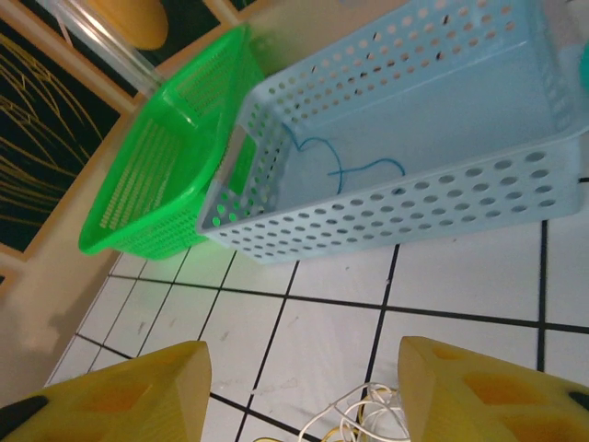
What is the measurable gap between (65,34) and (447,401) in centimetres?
81.4

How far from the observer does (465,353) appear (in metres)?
0.079

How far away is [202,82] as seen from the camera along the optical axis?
64.4 centimetres

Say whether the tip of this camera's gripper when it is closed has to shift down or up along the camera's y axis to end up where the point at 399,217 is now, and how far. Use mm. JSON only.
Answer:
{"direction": "up", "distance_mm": 39}

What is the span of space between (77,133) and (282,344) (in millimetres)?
578

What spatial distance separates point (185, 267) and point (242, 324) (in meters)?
0.154

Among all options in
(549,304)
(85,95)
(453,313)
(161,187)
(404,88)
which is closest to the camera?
(549,304)

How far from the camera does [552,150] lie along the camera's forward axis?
0.179 m

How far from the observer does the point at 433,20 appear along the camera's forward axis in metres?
0.326

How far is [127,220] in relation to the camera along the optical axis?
53.8 centimetres

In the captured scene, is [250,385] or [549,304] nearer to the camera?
[549,304]

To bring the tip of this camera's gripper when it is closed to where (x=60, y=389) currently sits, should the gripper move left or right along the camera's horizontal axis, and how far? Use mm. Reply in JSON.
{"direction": "left", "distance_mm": 46}

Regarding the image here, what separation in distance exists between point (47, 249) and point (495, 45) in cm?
69.5

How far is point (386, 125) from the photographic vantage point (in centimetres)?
37.6

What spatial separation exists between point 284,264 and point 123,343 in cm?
26.0

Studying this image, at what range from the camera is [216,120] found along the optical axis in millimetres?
666

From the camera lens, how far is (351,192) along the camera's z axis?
0.239 meters

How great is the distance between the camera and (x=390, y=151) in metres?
0.353

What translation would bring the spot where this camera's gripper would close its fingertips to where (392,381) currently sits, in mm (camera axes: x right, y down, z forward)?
(63, 69, 146)

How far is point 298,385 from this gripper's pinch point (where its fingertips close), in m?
0.208

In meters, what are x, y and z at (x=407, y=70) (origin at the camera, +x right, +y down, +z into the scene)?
(0.115, -0.157, 0.369)

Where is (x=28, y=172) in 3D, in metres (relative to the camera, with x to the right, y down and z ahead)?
(-0.440, -0.086, 0.596)

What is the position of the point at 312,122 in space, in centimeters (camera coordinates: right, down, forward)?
(2.2, -12.7, 44.8)

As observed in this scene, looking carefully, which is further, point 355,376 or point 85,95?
point 85,95

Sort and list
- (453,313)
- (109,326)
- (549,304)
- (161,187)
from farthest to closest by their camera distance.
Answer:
(161,187)
(109,326)
(453,313)
(549,304)

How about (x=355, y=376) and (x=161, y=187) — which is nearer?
(x=355, y=376)

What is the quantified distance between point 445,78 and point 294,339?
289mm
